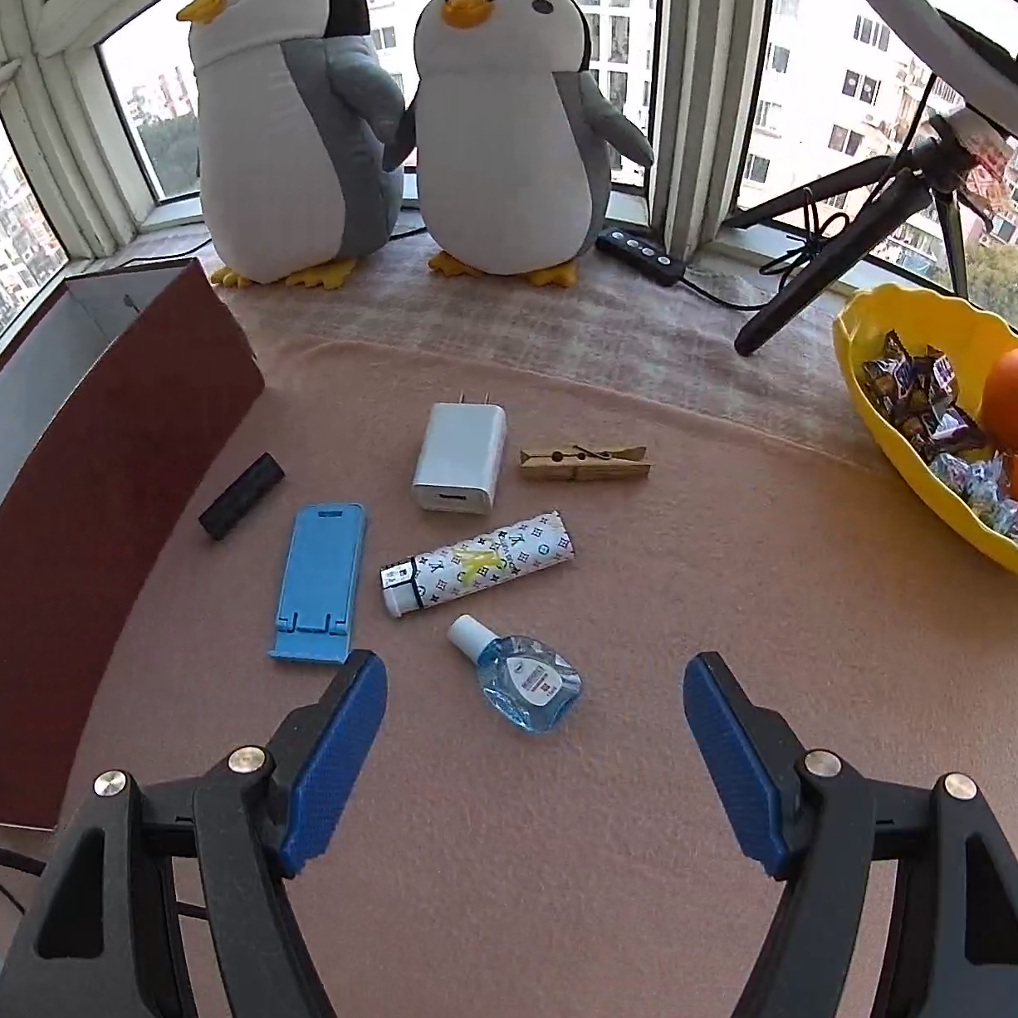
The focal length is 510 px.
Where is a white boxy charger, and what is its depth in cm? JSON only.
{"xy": [458, 462], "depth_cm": 22.3}
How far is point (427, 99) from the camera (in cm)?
22.4
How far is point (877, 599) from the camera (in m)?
0.206
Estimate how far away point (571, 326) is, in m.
0.298
